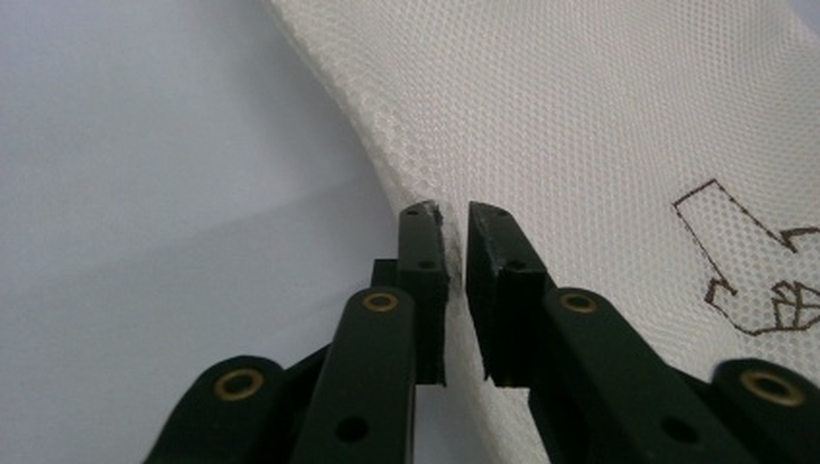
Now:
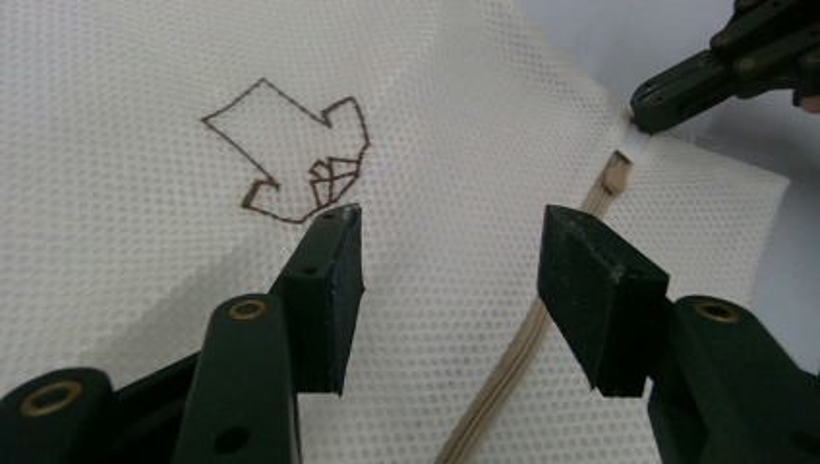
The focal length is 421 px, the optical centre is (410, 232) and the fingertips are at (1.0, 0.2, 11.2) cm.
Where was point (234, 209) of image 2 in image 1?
[697, 300]
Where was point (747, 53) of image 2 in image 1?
out of view
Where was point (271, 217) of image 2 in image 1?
[728, 320]
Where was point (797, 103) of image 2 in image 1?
out of view
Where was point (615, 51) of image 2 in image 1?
out of view
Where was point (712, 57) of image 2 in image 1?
out of view
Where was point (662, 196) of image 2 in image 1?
out of view
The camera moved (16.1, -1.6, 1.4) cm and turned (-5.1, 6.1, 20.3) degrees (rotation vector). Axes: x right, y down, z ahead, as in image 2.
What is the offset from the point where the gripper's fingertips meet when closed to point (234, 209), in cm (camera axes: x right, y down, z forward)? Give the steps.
Match in image 1: (697, 300)
Lens distortion: small
With the camera's turn undone = (697, 300) rotated by (5.1, -6.1, -20.3) degrees = (635, 170)
Parallax in x = 635 - 234 = 401 px
Pixels from centre = 635 - 410 = 225 px
Depth = (focal length * move right - pixels from centre * move ahead) / parallax = (421 * 16.1 - 225 * 1.4) / 401 = (6778.1 - 315) / 401 = 6463.1 / 401 = 16.1 cm
Right of the camera = (x - centre x) * depth / focal length = (234 - 410) * 16.1 / 421 = -6.7 cm
Down from the camera = (y - centre y) * depth / focal length = (209 - 232) * 16.1 / 421 = -0.9 cm
From the fingertips = (right, down, depth) - fingertips = (-6.7, -0.9, 16.1) - (1.0, 0.2, 11.2) = (-7.7, -1.1, 4.9) cm
Would closing now pinch that exact spot? no
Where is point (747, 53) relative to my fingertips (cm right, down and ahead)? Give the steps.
Match in image 1: out of view, so can't triangulate
Depth: about 20.0 cm
Right of the camera: about 16.2 cm
Down from the camera: about -8.6 cm
From the fingertips = (right, down, depth) - fingertips = (16.2, -8.6, 20.0) - (1.0, 0.2, 11.2) = (15.2, -8.8, 8.8) cm
Would closing now pinch that exact spot? no
